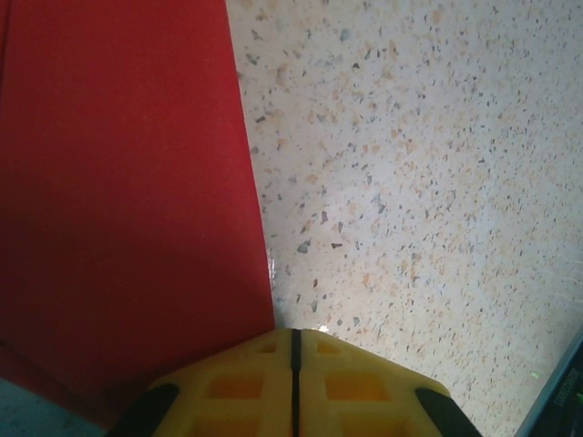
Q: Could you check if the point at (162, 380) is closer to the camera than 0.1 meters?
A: yes
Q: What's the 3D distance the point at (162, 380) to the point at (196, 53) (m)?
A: 0.061 meters
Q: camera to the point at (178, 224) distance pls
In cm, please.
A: 7.0 centimeters
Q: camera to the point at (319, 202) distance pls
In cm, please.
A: 9.3 centimeters
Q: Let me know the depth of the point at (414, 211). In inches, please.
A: 4.8 inches
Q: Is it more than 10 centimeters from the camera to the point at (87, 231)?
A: no
